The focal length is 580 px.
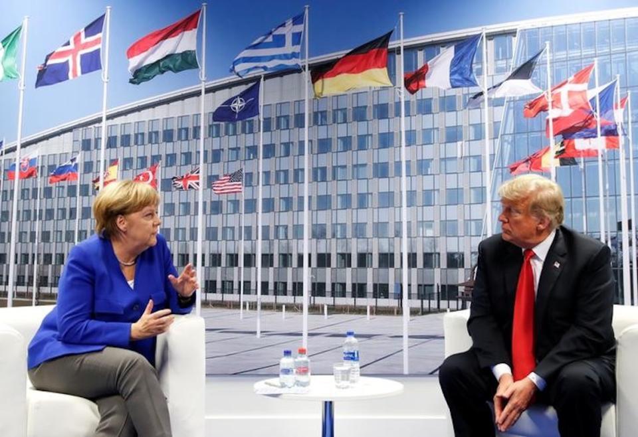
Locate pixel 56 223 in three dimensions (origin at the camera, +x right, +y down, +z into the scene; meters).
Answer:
(-1.80, 0.03, 3.97)

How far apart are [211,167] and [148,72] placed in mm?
726

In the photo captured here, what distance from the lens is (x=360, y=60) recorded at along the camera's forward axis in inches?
139

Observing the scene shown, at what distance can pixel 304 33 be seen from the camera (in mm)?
3771

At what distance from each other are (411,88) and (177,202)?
1.71m

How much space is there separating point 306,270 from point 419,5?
1833mm

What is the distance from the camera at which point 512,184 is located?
2178 mm

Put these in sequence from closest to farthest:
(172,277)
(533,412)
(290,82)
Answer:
(533,412) → (172,277) → (290,82)

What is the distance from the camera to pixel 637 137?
134 inches

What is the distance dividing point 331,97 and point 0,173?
234 cm

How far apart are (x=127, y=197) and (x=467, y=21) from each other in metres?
2.53

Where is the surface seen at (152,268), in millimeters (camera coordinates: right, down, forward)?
(-646, 195, 2244)

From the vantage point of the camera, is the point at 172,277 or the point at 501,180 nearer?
the point at 172,277

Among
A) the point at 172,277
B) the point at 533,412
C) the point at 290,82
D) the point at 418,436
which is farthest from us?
the point at 290,82

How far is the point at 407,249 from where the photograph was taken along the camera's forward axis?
11.9ft

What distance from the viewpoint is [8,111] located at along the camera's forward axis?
395 centimetres

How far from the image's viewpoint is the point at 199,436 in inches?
85.4

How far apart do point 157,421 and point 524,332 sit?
1294 mm

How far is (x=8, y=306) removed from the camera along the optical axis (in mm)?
3924

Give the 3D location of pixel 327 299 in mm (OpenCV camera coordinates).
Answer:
(57, 516, 3695)

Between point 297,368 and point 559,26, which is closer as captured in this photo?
point 297,368

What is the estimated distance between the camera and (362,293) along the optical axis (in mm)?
3637

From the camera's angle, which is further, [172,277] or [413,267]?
[413,267]
